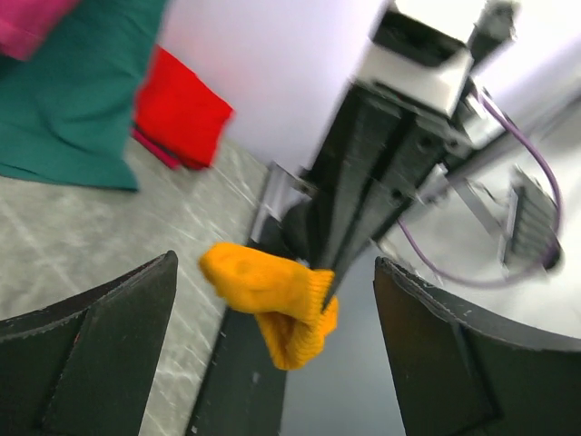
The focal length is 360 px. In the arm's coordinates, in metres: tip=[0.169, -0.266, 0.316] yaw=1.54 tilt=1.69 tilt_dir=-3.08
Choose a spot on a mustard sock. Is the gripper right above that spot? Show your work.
Mustard sock: at (269, 286)
Spot straight below the gripper: (255, 278)
Gap right in the picture ≈ 0.006 m
Gap up in the picture ≈ -0.002 m
Picture right, in the arm's axes = (cos(yaw), sin(yaw)) = (cos(1.54), sin(1.54)) = (0.031, 1.000)
Picture up, in the arm's axes = (-sin(yaw), cos(yaw)) = (-1.000, 0.031)
Move = gap right × picture right + gap up × picture up = 0.006 × (0.031, 1.000) + (-0.002) × (-1.000, 0.031) = (0.002, 0.006) m
Goal = tip + move = (0.169, -0.266) + (0.002, 0.006) = (0.171, -0.260) m
Length of the move = √(0.002² + 0.006²) = 0.006 m
Lined up (within 0.02 m)? 0.006 < 0.02, so yes
